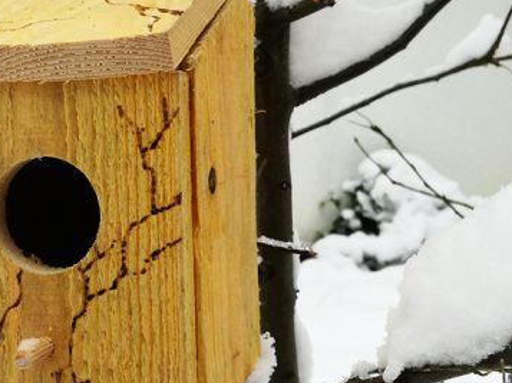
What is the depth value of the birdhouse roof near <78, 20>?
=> 17.7 in
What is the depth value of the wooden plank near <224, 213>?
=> 19.5 in
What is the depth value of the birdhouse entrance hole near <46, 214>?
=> 22.7 in
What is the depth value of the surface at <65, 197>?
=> 23.1 in
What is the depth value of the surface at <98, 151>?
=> 17.6 in
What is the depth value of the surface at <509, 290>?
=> 18.4 in
